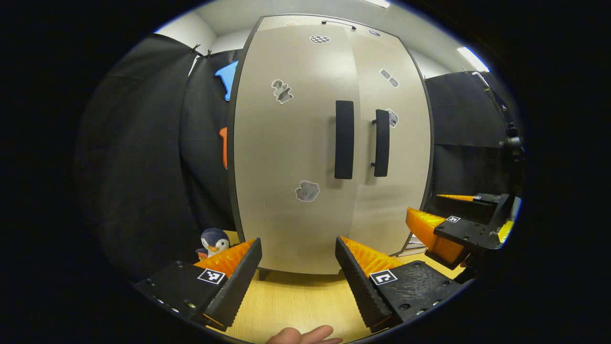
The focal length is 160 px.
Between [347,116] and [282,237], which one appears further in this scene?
[282,237]

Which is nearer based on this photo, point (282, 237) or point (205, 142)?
point (282, 237)

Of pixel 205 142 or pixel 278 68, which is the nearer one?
pixel 278 68

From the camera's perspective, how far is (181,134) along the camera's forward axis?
387 millimetres

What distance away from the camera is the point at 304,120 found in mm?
153

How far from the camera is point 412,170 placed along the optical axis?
0.588 feet

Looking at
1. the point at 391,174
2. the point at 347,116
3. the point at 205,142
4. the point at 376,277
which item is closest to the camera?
the point at 376,277

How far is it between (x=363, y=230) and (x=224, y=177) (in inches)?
19.34

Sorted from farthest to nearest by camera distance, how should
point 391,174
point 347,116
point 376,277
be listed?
point 391,174 → point 347,116 → point 376,277

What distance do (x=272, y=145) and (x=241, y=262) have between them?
0.131m

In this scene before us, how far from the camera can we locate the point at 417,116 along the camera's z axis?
166 mm

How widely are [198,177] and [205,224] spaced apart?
210 millimetres

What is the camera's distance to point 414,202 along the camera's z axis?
19.0 centimetres

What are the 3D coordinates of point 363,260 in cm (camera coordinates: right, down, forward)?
(4.5, 7.4, 9.3)

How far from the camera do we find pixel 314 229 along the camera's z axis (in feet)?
0.568

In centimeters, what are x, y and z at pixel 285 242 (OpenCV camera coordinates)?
(-2.5, 10.1, 17.9)

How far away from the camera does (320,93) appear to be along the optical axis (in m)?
0.146

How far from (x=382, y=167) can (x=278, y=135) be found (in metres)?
0.122

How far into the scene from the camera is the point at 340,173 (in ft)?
0.488

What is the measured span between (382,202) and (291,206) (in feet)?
0.387

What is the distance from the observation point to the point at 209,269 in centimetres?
7.0

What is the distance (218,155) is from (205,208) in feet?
0.764

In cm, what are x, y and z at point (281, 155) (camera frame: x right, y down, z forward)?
(-2.5, -2.3, 16.1)
